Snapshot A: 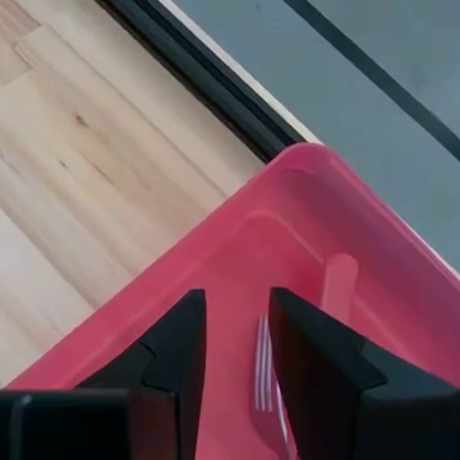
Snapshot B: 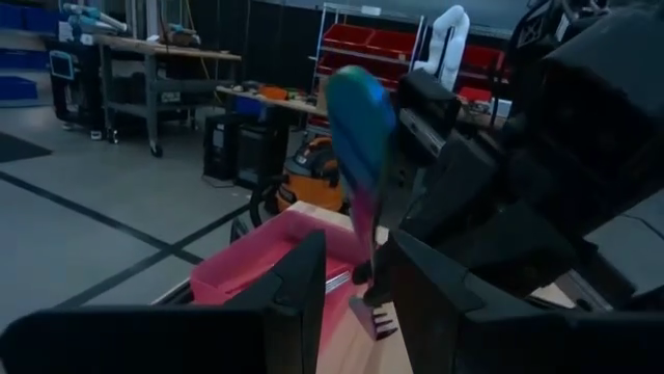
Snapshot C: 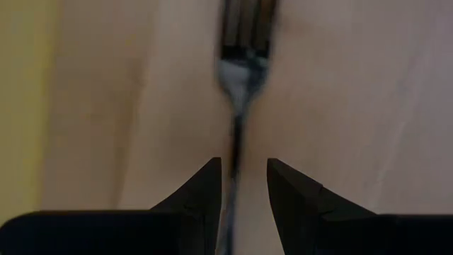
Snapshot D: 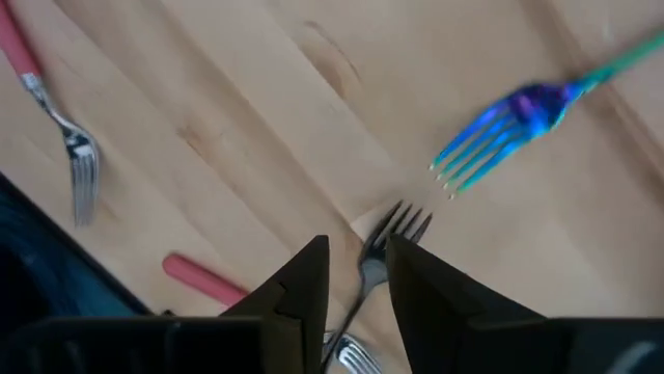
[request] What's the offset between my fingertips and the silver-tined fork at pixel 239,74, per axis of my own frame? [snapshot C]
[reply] 0.4 centimeters left, 4.2 centimeters up and 2.1 centimeters forward to reach the silver-tined fork at pixel 239,74.
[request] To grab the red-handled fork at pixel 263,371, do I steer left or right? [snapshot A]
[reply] Right for the red-handled fork at pixel 263,371.
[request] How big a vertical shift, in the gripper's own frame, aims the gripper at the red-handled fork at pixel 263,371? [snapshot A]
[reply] Around 9.1 centimeters down, I think.
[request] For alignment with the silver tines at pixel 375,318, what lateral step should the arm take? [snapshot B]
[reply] Probably 1.0 centimeters right.
